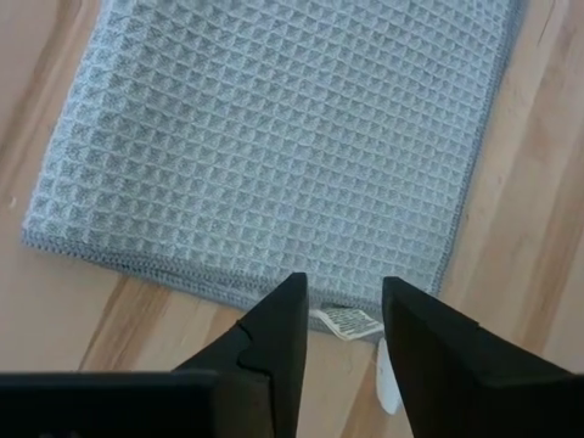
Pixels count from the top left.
the spot at x=375, y=209 ↔ the spot at x=381, y=93 distance (cm): 5.9
estimated depth of the spot at x=368, y=364 (cm): 20.4
nearer the camera, the spot at x=542, y=55 or the spot at x=422, y=403: spot at x=422, y=403
sensor-to-spot at x=462, y=256 distance (cm): 22.0
depth at the spot at x=381, y=93 (cm): 19.7
range to the spot at x=375, y=209 (cm): 20.0
sensor-to-spot at x=449, y=83 distance (cm): 20.9
